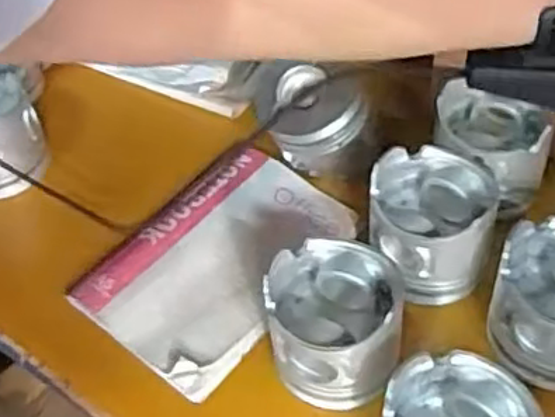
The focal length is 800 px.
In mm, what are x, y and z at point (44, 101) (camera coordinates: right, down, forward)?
(-240, -110, 807)

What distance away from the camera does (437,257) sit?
56.9 cm

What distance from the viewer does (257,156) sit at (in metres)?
0.703

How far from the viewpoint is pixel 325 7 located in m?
0.369

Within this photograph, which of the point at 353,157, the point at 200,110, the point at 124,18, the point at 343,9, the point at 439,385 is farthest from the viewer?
the point at 200,110

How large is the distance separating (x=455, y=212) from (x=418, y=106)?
20.3 centimetres

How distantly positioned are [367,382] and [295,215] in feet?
0.532

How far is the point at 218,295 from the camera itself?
2.043ft

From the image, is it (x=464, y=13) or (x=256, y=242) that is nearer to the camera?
(x=464, y=13)

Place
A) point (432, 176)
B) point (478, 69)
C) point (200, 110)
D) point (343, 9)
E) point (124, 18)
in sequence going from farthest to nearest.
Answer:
point (200, 110) → point (432, 176) → point (478, 69) → point (343, 9) → point (124, 18)

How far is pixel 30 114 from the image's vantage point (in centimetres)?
72.2

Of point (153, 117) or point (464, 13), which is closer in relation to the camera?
point (464, 13)

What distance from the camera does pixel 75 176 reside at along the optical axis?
74.6cm

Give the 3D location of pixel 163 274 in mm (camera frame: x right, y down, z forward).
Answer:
(-91, 52, 635)

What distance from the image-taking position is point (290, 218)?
66.7 cm

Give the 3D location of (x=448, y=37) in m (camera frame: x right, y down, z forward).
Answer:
(0.085, -0.085, 0.394)

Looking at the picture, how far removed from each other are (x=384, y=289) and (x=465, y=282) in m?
0.077

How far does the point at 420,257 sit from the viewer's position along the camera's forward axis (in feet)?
1.878

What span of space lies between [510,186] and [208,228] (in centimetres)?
24.3

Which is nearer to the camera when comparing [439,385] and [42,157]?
[439,385]

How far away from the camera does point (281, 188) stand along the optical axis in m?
0.680

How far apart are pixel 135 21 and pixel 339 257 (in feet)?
0.954

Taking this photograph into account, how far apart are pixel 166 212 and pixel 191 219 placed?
0.023 m
